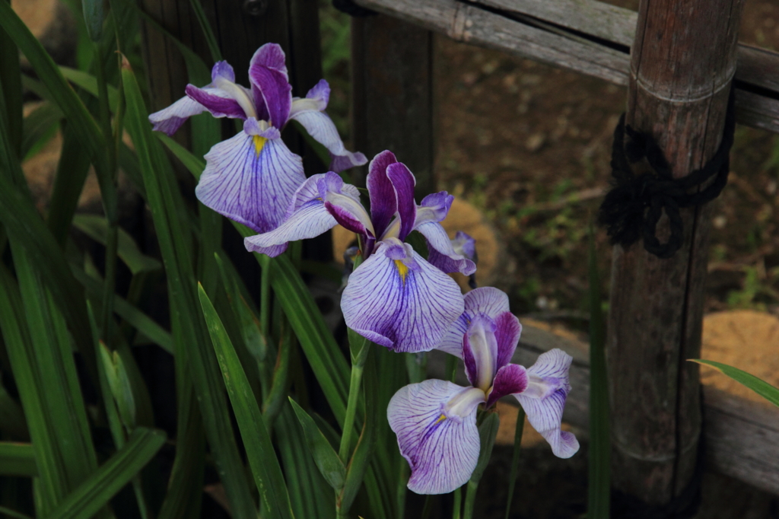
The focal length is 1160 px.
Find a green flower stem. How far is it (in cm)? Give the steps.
Pixel: (354, 390)
Edges: (344, 462), (360, 335)
Size in pixels = √((360 − 344)² + (462 − 335)²) = 128 px
Physical size ≈ 8.2 cm
Depth = focal length × physical size / size in pixels = 1160 × 8.2 / 128 = 74.3 cm
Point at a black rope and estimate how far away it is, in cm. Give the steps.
Pixel: (657, 188)
Edges: (608, 230), (734, 125)
Size in pixels = √((734 − 608)² + (230 − 125)²) = 164 px
Physical size ≈ 13.2 cm
Depth = focal length × physical size / size in pixels = 1160 × 13.2 / 164 = 93.4 cm
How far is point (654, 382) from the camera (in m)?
1.05
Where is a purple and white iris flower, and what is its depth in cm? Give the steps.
Pixel: (389, 262)
Edges: (316, 174), (448, 329)
Size in pixels = √((448 − 316)² + (329 − 174)²) = 204 px
Physical size ≈ 12.3 cm
Depth = focal length × physical size / size in pixels = 1160 × 12.3 / 204 = 69.9 cm
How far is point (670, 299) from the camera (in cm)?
99.5
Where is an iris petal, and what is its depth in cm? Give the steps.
Pixel: (400, 301)
Edges: (346, 288), (459, 314)
Size in pixels = √((459 − 346)² + (314 − 288)²) = 116 px
Physical size ≈ 7.0 cm
Depth = focal length × physical size / size in pixels = 1160 × 7.0 / 116 = 70.0 cm
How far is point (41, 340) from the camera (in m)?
0.96
